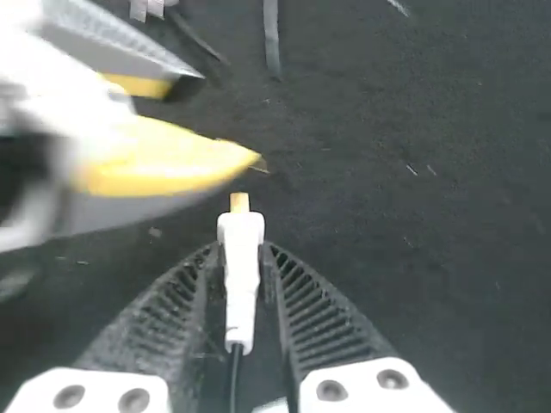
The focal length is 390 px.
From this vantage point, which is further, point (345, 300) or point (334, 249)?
point (334, 249)

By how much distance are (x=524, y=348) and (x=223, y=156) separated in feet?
0.628

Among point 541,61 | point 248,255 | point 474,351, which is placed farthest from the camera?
point 541,61

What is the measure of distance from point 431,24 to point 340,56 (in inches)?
2.89

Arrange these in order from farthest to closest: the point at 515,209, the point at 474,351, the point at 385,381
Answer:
the point at 515,209 > the point at 474,351 > the point at 385,381

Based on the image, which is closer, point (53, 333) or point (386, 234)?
point (53, 333)

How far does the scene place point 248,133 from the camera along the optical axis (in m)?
0.221

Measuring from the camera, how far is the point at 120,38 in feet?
0.393

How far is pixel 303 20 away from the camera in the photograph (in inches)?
9.89

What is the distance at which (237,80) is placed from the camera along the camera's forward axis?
0.231 meters

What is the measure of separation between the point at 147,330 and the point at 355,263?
5.43 inches

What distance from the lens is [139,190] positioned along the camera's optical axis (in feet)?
0.307

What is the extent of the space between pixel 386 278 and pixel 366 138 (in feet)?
0.266

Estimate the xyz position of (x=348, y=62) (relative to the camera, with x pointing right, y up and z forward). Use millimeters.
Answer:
(49, 87, 245)

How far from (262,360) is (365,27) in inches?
8.36

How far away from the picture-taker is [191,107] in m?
0.222

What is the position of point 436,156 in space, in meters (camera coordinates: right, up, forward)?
(0.098, 0.027, 0.233)

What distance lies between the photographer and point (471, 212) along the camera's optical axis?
0.226 meters

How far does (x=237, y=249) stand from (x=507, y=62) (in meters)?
0.246

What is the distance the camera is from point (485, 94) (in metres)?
0.253

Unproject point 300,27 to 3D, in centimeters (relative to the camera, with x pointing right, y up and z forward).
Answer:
(1.9, 11.1, 24.9)

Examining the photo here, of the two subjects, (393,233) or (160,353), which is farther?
(393,233)

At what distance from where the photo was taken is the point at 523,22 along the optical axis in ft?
0.916
